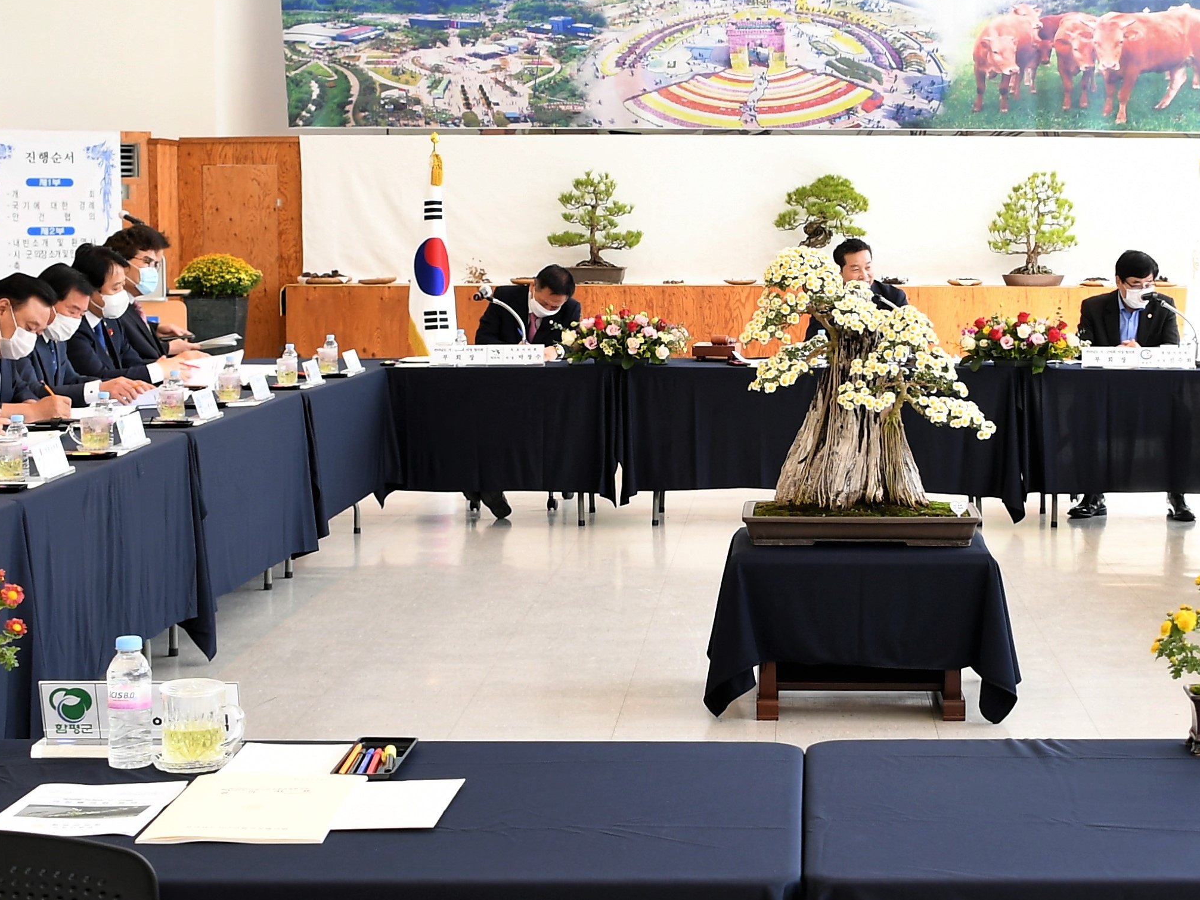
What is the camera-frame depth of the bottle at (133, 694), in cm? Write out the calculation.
Edge pixels: (128, 635), (130, 770)
Actual size across the line of sight ~ 18.1 cm
Size in the image = sqrt((130 - 128)**2 + (770 - 635)**2) = 135 px
Focal length ~ 2500 px
Distance = focal length * actual size / size in the image = 2500 * 18.1 / 135 = 335.2 cm
